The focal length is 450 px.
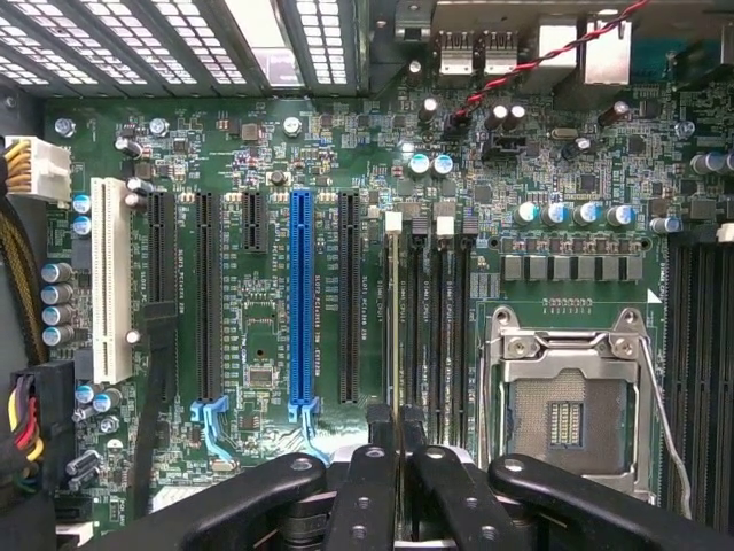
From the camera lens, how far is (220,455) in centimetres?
18.6

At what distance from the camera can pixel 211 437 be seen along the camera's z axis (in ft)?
0.62

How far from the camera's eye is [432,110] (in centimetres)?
18.6

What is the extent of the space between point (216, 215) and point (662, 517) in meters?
0.18

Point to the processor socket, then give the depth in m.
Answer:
(568, 402), 0.198 m

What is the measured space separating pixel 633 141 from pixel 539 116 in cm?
4.3

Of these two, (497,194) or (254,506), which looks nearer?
(254,506)

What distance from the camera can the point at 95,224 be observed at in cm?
18.5

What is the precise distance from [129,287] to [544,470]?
0.585ft

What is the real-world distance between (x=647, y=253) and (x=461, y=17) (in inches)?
5.01

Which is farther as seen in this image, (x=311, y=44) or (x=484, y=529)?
(x=311, y=44)

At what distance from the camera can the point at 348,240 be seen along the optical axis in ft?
0.64

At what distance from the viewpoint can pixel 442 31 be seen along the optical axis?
0.18 meters

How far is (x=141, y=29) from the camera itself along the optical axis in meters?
0.14

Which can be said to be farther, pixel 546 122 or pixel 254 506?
pixel 546 122

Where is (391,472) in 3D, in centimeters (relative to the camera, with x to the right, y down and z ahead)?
(0.6, 4.2, 9.9)

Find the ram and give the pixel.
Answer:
(396, 333)

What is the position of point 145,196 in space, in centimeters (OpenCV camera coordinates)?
(-9.6, -3.7, 19.6)

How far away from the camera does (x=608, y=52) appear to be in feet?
0.55
